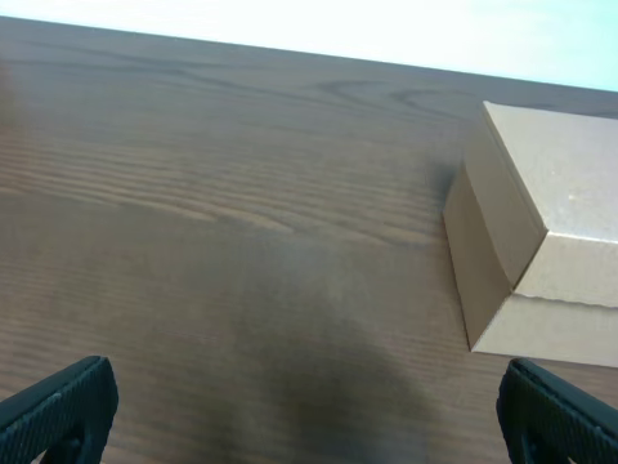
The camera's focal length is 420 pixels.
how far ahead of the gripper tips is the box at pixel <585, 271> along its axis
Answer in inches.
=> 4 inches
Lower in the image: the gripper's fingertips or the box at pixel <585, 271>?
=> The gripper's fingertips
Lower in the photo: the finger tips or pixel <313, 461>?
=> Pixel <313, 461>
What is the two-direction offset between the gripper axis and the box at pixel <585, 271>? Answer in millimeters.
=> Right: 135 millimeters and down: 32 millimeters
